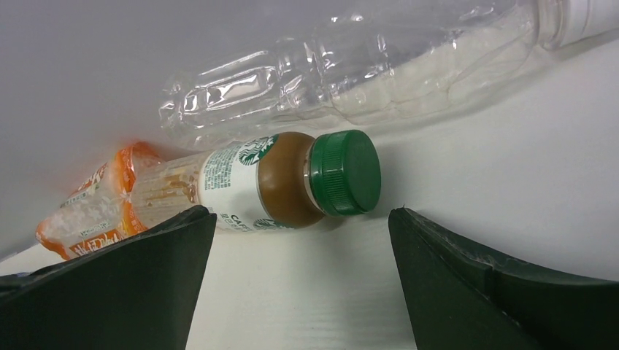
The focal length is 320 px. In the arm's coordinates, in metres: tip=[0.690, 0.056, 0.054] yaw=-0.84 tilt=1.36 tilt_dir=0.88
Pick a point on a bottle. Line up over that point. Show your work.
Bottle: at (285, 179)
Spot straight below the gripper: (302, 213)
Gap right in the picture ≈ 0.000 m
Gap up in the picture ≈ 0.013 m
Picture right, in the arm's axes = (cos(yaw), sin(yaw)) = (cos(-0.84), sin(-0.84)) = (0.667, -0.745)
Picture up, in the arm's axes = (-sin(yaw), cos(yaw)) = (0.745, 0.667)
Move = gap right × picture right + gap up × picture up = 0.000 × (0.667, -0.745) + 0.013 × (0.745, 0.667) = (0.010, 0.009) m
Target = tip + move = (0.690, 0.056) + (0.010, 0.009) = (0.700, 0.065) m
Distance to move = √(0.010² + 0.009²) = 0.013 m
Lined up before moving (within 0.02 m)? 0.013 < 0.02, so yes
